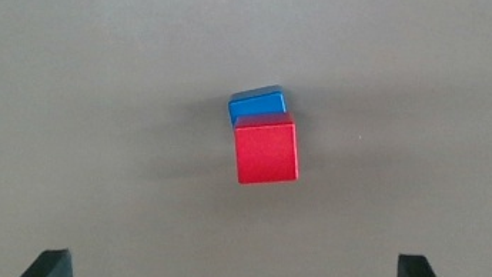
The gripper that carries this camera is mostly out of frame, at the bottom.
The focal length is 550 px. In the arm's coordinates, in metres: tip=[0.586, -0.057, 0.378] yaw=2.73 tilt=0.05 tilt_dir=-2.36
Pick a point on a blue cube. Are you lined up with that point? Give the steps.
Blue cube: at (257, 102)
Where the gripper would land: (253, 105)
Offset right in the picture ≈ 0.003 m
Offset up in the picture ≈ 0.003 m
Picture right, in the arm's axes = (cos(yaw), sin(yaw)) = (cos(2.73), sin(2.73)) = (-0.916, 0.400)
Picture up, in the arm's axes = (-sin(yaw), cos(yaw)) = (-0.400, -0.916)
Move = offset right × picture right + offset up × picture up = 0.003 × (-0.916, 0.400) + 0.003 × (-0.400, -0.916) = (-0.004, -0.002) m
Target = tip + move = (0.586, -0.057) + (-0.004, -0.002) = (0.582, -0.059) m
Length of the move = √((-0.004)² + (-0.002)²) = 0.004 m
Lined up (within 0.02 m)? 0.004 < 0.02, so yes
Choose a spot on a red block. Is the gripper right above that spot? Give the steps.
Red block: at (268, 150)
Where the gripper would land: (253, 105)
Offset right in the picture ≈ 0.012 m
Offset up in the picture ≈ -0.030 m
Picture right, in the arm's axes = (cos(yaw), sin(yaw)) = (cos(2.73), sin(2.73)) = (-0.916, 0.400)
Picture up, in the arm's axes = (-sin(yaw), cos(yaw)) = (-0.400, -0.916)
Move = offset right × picture right + offset up × picture up = 0.012 × (-0.916, 0.400) + (-0.030) × (-0.400, -0.916) = (0.001, 0.032) m
Target = tip + move = (0.586, -0.057) + (0.001, 0.032) = (0.587, -0.025) m
Length of the move = √(0.001² + 0.032²) = 0.032 m
Lined up (within 0.02 m)? 0.032 ≥ 0.02, so no
